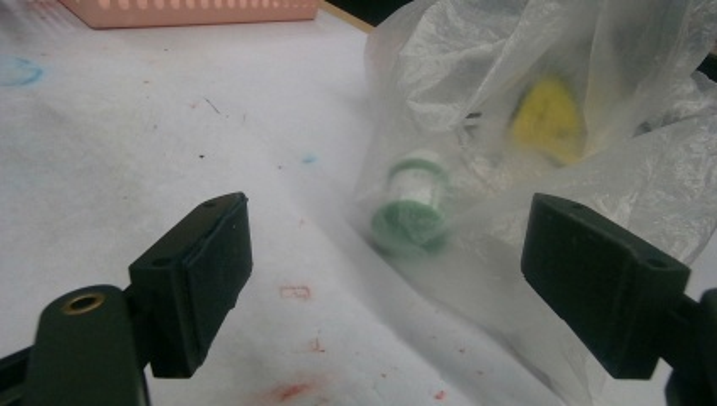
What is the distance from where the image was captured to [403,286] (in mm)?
188

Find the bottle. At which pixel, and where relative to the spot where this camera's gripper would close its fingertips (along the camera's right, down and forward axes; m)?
(415, 210), offset (0.020, -0.003, 0.071)

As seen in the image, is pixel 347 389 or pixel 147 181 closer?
pixel 347 389

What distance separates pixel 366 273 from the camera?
0.619 ft

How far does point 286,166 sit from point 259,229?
0.191 feet

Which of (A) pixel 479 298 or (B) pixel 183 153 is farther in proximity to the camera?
(B) pixel 183 153

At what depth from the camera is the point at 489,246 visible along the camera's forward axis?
0.581 ft

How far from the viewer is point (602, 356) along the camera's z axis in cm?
7.4

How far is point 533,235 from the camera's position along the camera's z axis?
9.6cm

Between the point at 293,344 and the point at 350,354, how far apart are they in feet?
0.08

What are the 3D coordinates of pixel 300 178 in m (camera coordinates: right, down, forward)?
(-0.036, -0.015, 0.232)

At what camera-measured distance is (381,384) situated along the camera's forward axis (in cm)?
14.8

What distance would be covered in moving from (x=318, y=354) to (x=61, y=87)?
24.2cm

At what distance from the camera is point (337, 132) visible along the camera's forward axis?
11.25 inches

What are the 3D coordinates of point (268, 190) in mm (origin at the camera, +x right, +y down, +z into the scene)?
(-53, -7, 216)

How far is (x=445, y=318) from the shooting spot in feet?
0.59

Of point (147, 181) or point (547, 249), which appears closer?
point (547, 249)
